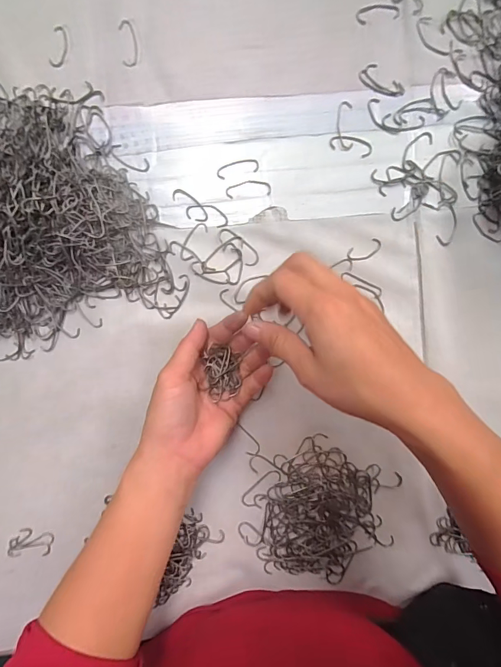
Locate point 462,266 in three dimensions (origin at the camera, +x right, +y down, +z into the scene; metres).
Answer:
(0.192, -0.061, 0.343)

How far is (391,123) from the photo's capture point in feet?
1.09

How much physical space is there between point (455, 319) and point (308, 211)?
0.546 ft

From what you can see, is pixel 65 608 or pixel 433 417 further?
pixel 65 608

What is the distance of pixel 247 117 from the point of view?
0.33 meters

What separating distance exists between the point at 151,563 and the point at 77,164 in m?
0.33

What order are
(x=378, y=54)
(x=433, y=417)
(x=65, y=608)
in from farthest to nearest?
(x=378, y=54) > (x=65, y=608) > (x=433, y=417)

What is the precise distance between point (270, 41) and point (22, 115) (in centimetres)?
22.6

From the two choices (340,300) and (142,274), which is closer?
(340,300)

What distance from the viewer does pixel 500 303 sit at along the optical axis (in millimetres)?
350

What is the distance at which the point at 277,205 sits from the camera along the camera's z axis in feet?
1.11

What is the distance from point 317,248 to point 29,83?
0.29 m

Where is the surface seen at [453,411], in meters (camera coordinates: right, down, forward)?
(0.114, 0.044, 0.214)

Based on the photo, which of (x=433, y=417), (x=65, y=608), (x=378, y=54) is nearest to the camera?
(x=433, y=417)

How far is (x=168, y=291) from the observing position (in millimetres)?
345

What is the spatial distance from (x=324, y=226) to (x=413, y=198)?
0.268 feet

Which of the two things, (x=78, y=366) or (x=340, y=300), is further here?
(x=78, y=366)

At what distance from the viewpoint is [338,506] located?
354mm

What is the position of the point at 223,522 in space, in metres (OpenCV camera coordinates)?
(-0.026, 0.177, 0.357)

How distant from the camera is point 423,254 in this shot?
34.1 cm

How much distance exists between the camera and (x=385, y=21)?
1.075 feet

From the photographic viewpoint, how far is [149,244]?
339mm

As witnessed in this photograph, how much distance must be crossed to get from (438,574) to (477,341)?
223 mm
